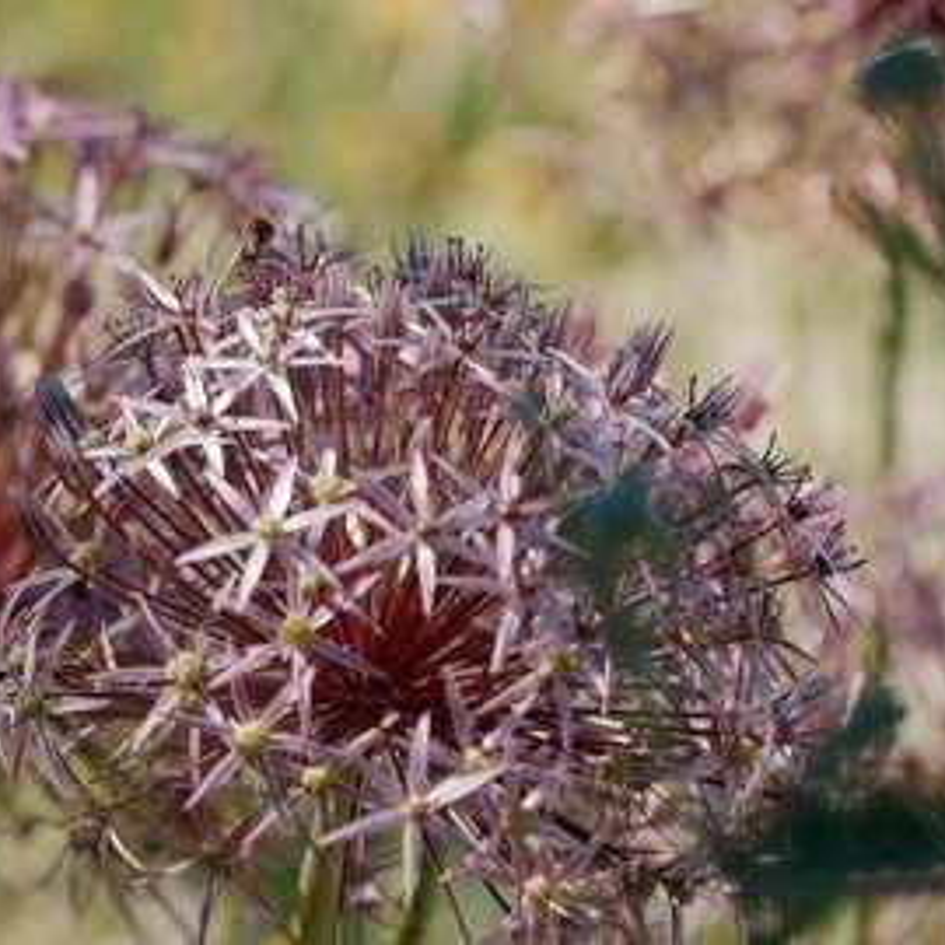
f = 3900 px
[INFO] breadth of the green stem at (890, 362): 0.007 metres.
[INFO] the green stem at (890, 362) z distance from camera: 0.928 metres.
